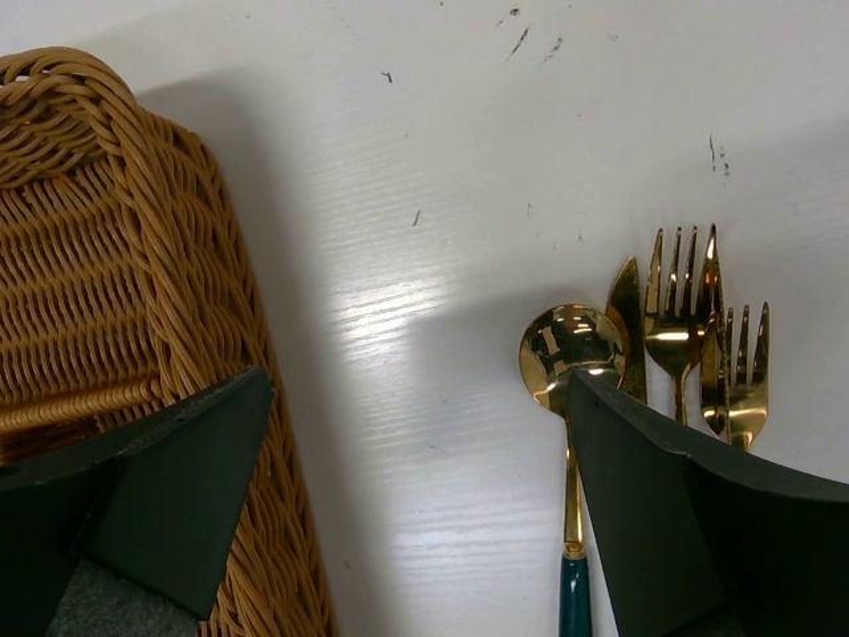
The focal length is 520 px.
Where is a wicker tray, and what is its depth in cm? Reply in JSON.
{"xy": [130, 305], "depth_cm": 24.4}
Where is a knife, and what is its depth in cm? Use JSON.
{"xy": [624, 311], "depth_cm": 20.0}
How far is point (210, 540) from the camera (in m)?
0.11
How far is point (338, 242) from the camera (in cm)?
22.6
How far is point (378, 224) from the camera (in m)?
0.22
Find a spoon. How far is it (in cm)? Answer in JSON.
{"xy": [567, 339], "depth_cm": 18.1}
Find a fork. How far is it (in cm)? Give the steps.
Pixel: (673, 328)
Edges: (645, 322), (704, 326)
Size in pixels = sqrt((704 - 645)^2 + (326 - 322)^2) = 59 px
Physical size: about 2.1 cm
Distance = focal length * physical size / size in pixels = 520 * 2.1 / 59 = 18.5 cm
